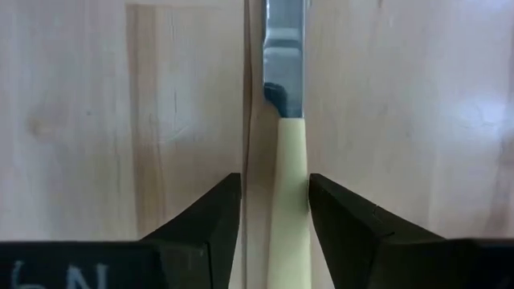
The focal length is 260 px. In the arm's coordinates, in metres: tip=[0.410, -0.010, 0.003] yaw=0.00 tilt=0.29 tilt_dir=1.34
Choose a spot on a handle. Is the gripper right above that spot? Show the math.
Handle: pixel (292, 185)
Spot straight below the gripper: (280, 188)
Error right in the image ≈ 0.005 m
Error up in the image ≈ 0.001 m
Image right, in the arm's axes = (cos(yaw), sin(yaw)) = (cos(0.00), sin(0.00)) = (1.000, 0.000)
Image up, in the arm's axes = (-sin(yaw), cos(yaw)) = (0.000, 1.000)
Move = error right × image right + error up × image up = 0.005 × (1.000, 0.000) + 0.001 × (0.000, 1.000) = (0.005, 0.001) m
Goal = tip + move = (0.410, -0.010) + (0.005, 0.001) = (0.415, -0.009) m
Length of the move = √(0.005² + 0.001²) = 0.005 m
Lined up (within 0.02 m)? 0.005 < 0.02, so yes
